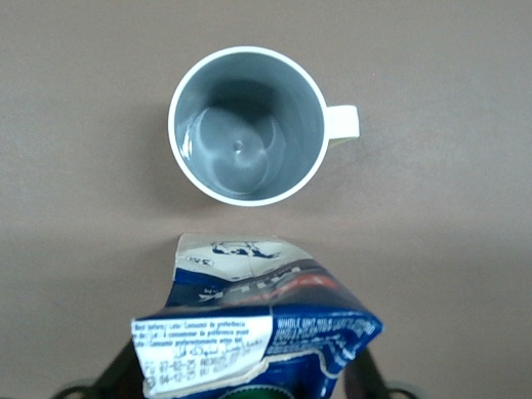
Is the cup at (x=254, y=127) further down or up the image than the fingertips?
up
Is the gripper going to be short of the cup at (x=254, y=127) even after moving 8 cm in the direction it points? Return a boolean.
true
